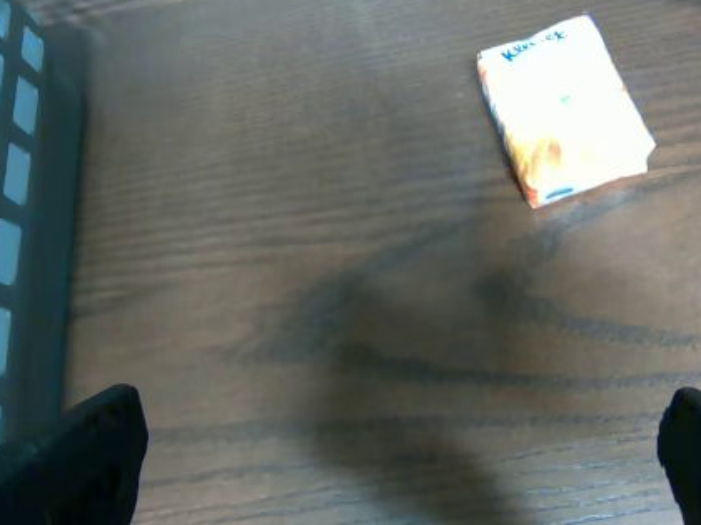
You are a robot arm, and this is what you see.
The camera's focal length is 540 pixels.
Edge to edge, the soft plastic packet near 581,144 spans 5.4 centimetres.
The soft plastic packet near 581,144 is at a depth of 22.4 centimetres.
